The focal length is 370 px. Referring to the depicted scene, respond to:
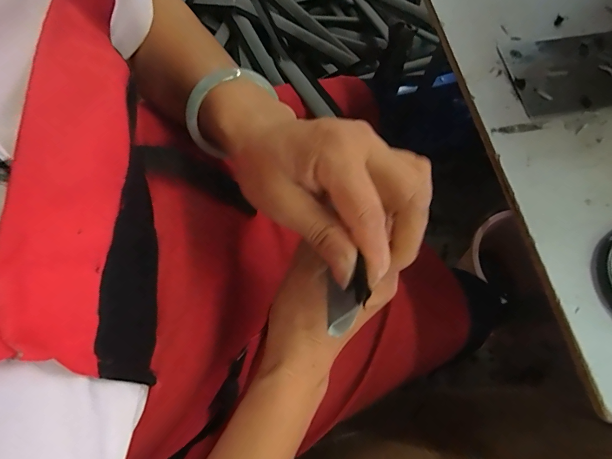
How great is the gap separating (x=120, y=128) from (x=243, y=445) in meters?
0.194

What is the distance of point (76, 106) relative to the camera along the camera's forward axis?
19.9 cm

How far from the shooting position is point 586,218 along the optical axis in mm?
304

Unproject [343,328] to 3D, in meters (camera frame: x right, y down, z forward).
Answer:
(0.018, 0.046, 0.170)

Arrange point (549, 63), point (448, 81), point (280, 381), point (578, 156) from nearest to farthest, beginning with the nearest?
point (280, 381) → point (578, 156) → point (549, 63) → point (448, 81)

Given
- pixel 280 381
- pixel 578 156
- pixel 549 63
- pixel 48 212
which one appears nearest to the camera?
pixel 48 212

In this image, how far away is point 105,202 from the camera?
19.5cm

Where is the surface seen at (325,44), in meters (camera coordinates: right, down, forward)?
(0.041, -0.365, 0.718)

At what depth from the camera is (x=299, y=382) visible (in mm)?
225

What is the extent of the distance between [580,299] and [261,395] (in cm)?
25.5

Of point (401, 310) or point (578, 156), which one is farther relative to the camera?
point (401, 310)

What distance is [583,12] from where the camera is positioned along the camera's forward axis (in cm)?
38.2

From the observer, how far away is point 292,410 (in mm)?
226

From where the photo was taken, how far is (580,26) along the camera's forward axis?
37.4 cm

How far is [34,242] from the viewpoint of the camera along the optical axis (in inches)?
6.53

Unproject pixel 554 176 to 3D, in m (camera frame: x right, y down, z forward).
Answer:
(0.225, -0.047, 0.316)

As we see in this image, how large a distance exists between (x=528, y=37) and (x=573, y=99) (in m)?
0.086

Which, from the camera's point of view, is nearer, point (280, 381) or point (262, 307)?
point (280, 381)

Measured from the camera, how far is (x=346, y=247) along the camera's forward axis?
0.179 meters

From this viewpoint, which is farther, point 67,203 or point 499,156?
point 499,156

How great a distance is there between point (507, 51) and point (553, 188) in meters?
0.160

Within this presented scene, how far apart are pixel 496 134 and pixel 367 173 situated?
0.225 m

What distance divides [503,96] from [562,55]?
0.285ft
